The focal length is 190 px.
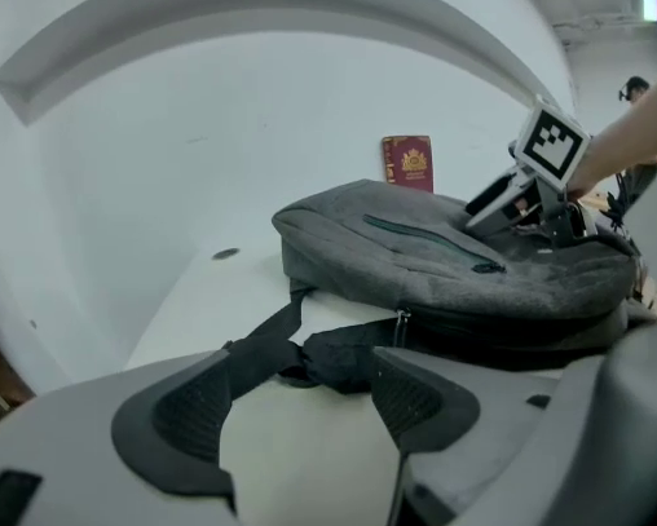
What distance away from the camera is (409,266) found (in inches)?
6.45

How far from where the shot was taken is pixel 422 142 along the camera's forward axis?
0.54 meters

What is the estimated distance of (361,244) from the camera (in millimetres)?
201

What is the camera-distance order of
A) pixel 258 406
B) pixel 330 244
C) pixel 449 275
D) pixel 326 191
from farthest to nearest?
1. pixel 326 191
2. pixel 330 244
3. pixel 449 275
4. pixel 258 406

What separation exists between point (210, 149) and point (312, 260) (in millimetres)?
422

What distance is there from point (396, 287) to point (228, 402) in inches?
5.17

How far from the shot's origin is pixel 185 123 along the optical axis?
0.33 m

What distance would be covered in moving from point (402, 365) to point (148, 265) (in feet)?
2.06

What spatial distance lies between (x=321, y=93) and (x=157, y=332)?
0.63 meters

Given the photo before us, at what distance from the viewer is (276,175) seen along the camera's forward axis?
468 mm

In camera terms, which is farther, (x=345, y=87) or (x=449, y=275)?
(x=345, y=87)

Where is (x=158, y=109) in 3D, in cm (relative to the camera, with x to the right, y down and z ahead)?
(-39.9, -37.7, 28.9)

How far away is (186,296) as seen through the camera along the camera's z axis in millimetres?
253

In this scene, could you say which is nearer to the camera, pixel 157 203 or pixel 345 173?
pixel 157 203

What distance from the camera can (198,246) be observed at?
45.4cm

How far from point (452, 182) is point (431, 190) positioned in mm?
200

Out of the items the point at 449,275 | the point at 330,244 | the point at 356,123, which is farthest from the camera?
the point at 356,123

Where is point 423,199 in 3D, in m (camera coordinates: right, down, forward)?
(0.141, -0.092, 0.271)

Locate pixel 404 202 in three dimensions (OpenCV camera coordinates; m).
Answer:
(0.106, -0.083, 0.260)

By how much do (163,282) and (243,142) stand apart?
0.45 m

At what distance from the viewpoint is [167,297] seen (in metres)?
0.25

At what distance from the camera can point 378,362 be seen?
0.276 feet

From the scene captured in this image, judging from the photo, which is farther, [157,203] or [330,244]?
[157,203]
